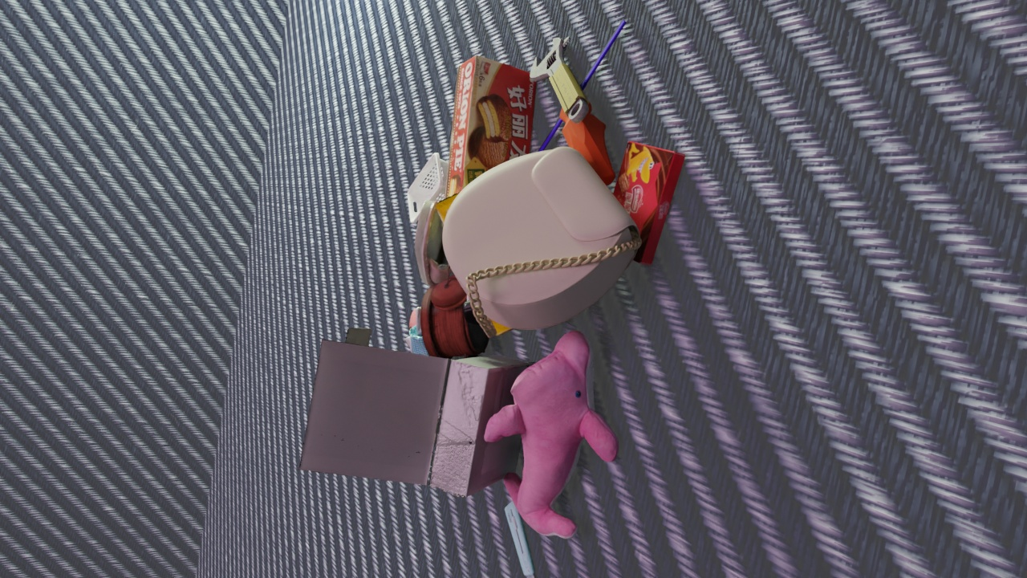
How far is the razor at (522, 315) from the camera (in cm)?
98.6
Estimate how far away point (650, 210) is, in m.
0.870
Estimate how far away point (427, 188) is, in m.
1.334
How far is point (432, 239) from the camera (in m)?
1.173
